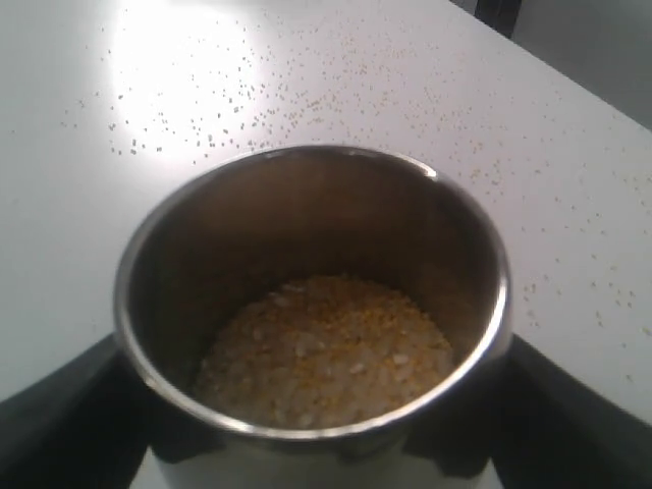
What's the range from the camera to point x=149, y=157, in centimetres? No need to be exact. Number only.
30

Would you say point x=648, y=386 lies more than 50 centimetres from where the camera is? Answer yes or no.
no

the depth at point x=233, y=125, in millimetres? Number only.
327

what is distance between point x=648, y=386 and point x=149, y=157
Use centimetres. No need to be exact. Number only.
27

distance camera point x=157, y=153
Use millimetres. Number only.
300

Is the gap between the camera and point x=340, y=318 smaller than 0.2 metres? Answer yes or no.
yes

